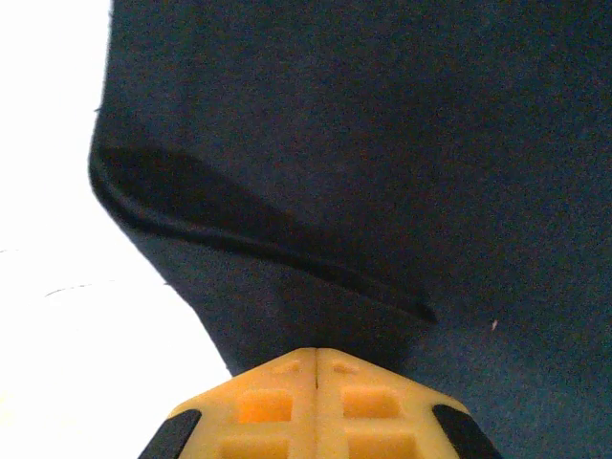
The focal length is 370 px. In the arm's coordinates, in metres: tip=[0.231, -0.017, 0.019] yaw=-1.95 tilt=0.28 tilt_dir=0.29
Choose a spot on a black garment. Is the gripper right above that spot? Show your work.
Black garment: at (363, 143)
Spot straight below the gripper: (321, 349)
Gap right in the picture ≈ 0.010 m
Gap up in the picture ≈ 0.055 m
Picture right, in the arm's axes = (cos(yaw), sin(yaw)) = (cos(-1.95), sin(-1.95)) = (-0.370, -0.929)
Picture up, in the arm's axes = (-sin(yaw), cos(yaw)) = (0.929, -0.370)
Move = gap right × picture right + gap up × picture up = 0.010 × (-0.370, -0.929) + 0.055 × (0.929, -0.370) = (0.047, -0.030) m
Target = tip + move = (0.231, -0.017) + (0.047, -0.030) = (0.278, -0.047) m
Distance to move = √(0.047² + (-0.030)²) = 0.056 m
Lined up (within 0.02 m)? 0.056 ≥ 0.02, so no
